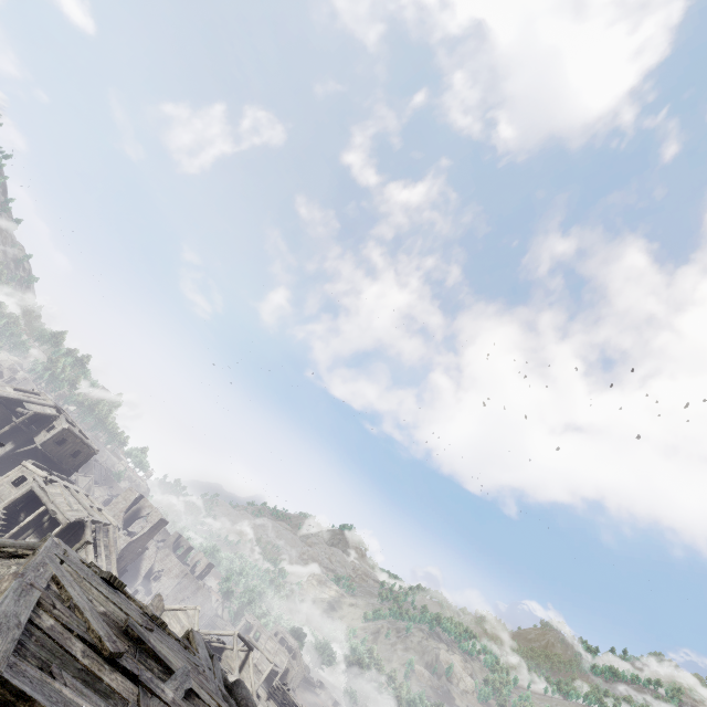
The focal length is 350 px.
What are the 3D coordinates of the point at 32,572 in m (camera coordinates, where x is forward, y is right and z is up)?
(5.55, -5.04, -3.44)

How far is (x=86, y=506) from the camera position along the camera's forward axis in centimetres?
3347

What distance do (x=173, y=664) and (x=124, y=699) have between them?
81.2 inches

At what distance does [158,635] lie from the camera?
7.45 meters

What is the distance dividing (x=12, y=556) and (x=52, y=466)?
42.2 m

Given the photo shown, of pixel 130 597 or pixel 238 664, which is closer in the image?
pixel 130 597

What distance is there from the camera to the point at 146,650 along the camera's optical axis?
650 cm

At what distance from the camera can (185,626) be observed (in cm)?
3106

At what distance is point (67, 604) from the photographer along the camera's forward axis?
5660mm

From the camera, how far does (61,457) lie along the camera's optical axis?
38.7 m

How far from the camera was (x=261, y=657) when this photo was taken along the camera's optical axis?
181ft

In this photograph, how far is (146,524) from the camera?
5241 cm

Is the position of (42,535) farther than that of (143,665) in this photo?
Yes

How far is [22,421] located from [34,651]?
44572mm

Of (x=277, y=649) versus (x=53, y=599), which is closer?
(x=53, y=599)

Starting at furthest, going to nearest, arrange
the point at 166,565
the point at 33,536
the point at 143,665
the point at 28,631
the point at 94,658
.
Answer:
the point at 166,565
the point at 33,536
the point at 143,665
the point at 94,658
the point at 28,631

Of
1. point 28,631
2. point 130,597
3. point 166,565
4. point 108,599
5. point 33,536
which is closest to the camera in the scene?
point 28,631

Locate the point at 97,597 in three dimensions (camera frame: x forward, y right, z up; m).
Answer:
(6.77, -4.89, -4.66)

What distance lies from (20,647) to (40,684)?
0.82 metres

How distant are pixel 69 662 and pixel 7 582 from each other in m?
1.42

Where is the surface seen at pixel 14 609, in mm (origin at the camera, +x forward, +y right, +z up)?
(4500, -4310, -3255)

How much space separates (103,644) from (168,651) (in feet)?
7.88

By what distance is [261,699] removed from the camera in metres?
44.1
